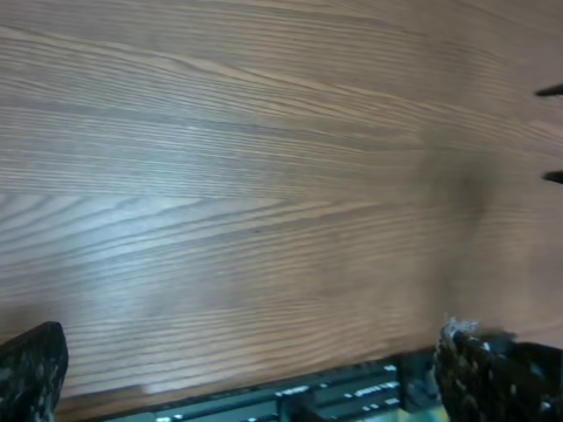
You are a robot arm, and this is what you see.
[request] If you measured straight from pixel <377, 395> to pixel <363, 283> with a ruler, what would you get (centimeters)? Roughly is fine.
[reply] They're about 14 cm apart.
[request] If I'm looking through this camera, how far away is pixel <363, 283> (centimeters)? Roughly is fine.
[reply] 51 cm or so.
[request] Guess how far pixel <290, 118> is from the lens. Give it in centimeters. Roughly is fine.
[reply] Approximately 48 cm.
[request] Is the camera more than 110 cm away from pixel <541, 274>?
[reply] No.
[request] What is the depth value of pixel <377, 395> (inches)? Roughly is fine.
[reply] Roughly 19 in from the viewpoint.
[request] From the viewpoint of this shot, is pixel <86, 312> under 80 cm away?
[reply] Yes.
